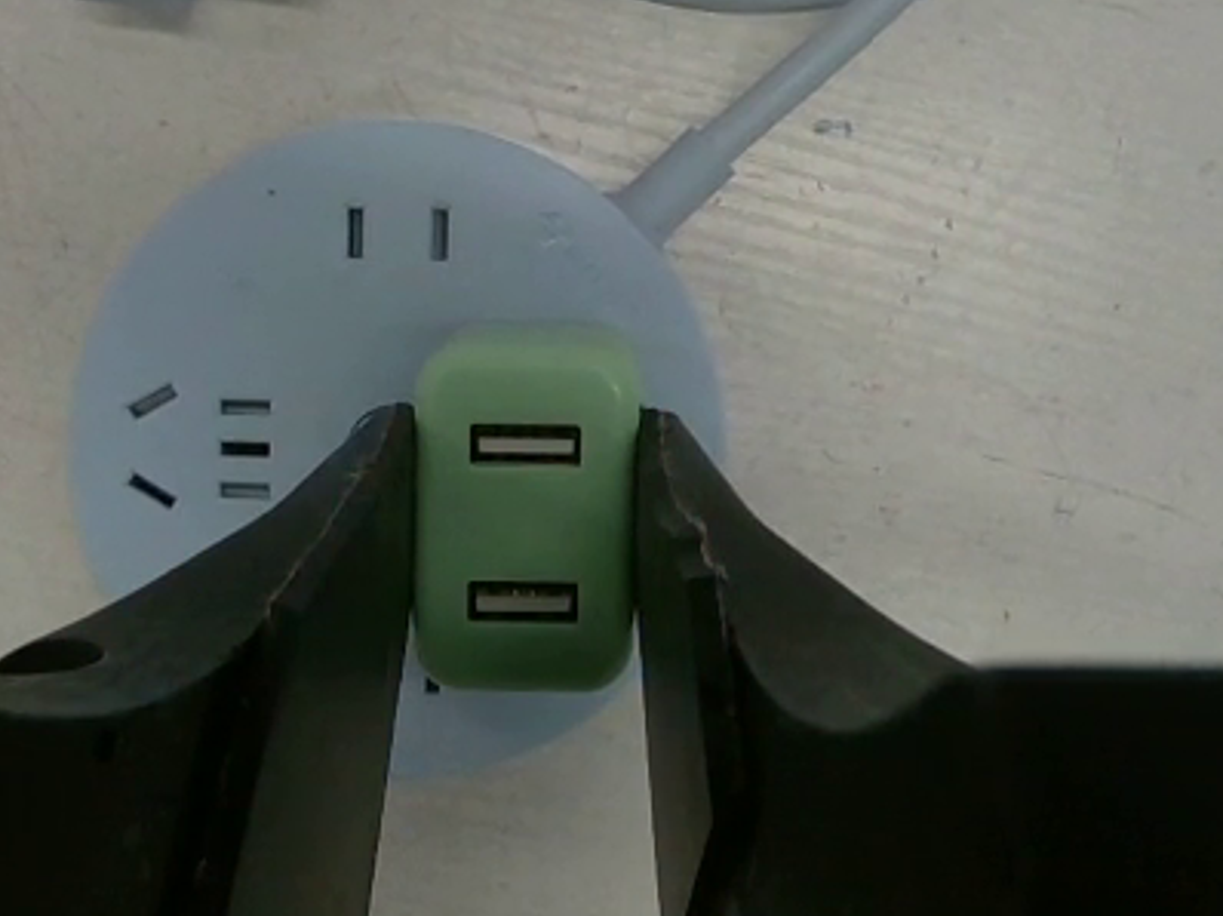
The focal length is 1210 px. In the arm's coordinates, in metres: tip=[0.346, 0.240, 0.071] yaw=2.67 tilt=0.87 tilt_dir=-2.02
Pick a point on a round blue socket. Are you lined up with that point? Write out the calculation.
Round blue socket: pixel (253, 324)
Going straight down, the gripper lands at: (527, 443)
Gap right in the picture ~ -0.044 m
Gap up in the picture ~ 0.014 m
Picture right, in the arm's axes = (cos(yaw), sin(yaw)) = (cos(2.67), sin(2.67)) = (-0.891, 0.454)
Picture up, in the arm's axes = (-sin(yaw), cos(yaw)) = (-0.454, -0.891)
Move = gap right * picture right + gap up * picture up = -0.044 * (-0.891, 0.454) + 0.014 * (-0.454, -0.891) = (0.033, -0.032) m
Target = tip + move = (0.346, 0.240) + (0.033, -0.032) = (0.379, 0.208) m
Distance to move = sqrt(0.033**2 + (-0.032)**2) = 0.046 m
Lined up (within 0.02 m)? 0.046 >= 0.02, so no
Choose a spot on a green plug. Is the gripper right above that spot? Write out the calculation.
Green plug: pixel (520, 536)
Going straight down, the gripper lands at: (527, 443)
Gap right in the picture ~ 0.000 m
Gap up in the picture ~ -0.009 m
Picture right, in the arm's axes = (cos(yaw), sin(yaw)) = (cos(2.67), sin(2.67)) = (-0.891, 0.454)
Picture up, in the arm's axes = (-sin(yaw), cos(yaw)) = (-0.454, -0.891)
Move = gap right * picture right + gap up * picture up = 0.000 * (-0.891, 0.454) + (-0.009) * (-0.454, -0.891) = (0.004, 0.008) m
Target = tip + move = (0.346, 0.240) + (0.004, 0.008) = (0.350, 0.248) m
Distance to move = sqrt(0.004**2 + 0.008**2) = 0.009 m
Lined up (within 0.02 m)? 0.009 < 0.02, so yes
